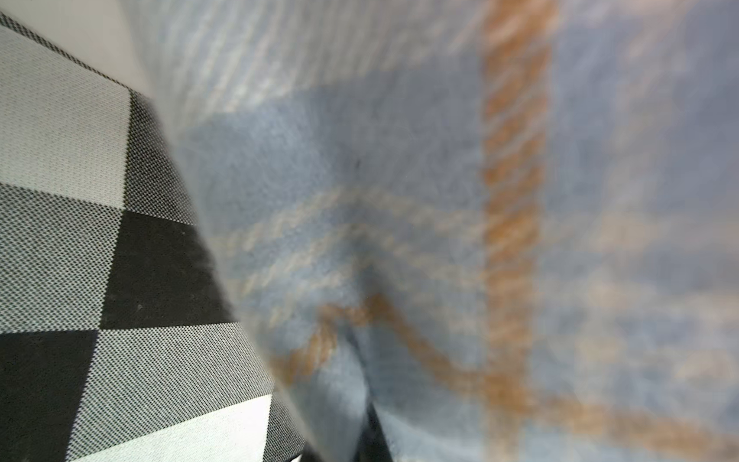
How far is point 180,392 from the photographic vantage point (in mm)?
217

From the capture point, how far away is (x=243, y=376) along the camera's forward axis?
0.27 meters

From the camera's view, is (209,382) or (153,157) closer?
(153,157)

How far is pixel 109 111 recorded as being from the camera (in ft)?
0.57

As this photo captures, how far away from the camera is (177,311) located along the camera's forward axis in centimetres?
21.2

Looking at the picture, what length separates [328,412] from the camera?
0.08 meters

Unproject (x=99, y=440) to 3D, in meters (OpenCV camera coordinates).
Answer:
(-0.173, 0.126, 0.173)

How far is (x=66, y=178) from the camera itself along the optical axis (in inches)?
6.12

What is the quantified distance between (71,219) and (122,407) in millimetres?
121

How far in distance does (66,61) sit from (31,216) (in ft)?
0.28

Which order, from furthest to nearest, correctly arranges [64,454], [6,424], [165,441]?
1. [165,441]
2. [64,454]
3. [6,424]

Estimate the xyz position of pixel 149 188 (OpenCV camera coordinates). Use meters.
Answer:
(-0.155, -0.028, 0.193)

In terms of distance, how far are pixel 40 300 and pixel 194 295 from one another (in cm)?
8.8

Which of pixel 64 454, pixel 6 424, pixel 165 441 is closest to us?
pixel 6 424

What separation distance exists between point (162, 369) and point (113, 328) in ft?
0.15

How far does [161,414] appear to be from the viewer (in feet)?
0.67

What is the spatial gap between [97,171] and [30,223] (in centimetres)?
4.2

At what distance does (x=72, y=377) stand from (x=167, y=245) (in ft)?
0.29

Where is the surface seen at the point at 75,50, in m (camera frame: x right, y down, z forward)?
(-0.178, -0.102, 0.161)

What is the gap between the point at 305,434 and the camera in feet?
0.23

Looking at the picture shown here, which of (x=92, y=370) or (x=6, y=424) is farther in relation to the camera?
(x=92, y=370)

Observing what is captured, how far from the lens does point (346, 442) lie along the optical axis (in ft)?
0.23

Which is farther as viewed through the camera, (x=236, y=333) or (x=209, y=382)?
(x=236, y=333)
